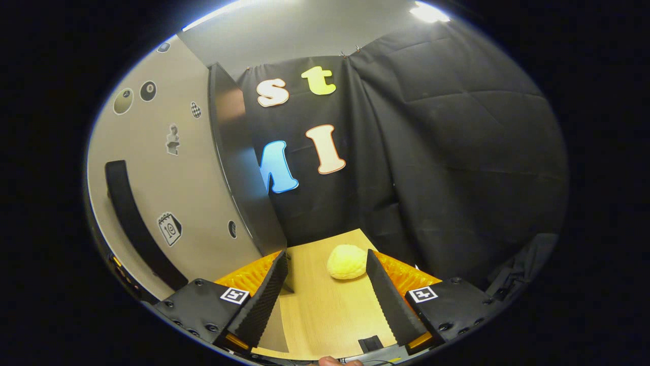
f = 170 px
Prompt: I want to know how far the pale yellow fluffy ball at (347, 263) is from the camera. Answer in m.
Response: around 0.513 m

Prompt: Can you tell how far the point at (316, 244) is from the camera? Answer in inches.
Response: around 32.6 in

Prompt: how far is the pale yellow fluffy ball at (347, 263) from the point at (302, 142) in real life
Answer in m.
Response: around 0.698 m

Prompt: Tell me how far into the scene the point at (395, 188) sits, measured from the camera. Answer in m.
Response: around 0.807 m

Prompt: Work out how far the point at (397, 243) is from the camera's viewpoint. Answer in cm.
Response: around 88.3 cm

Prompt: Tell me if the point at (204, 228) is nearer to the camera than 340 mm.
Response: yes

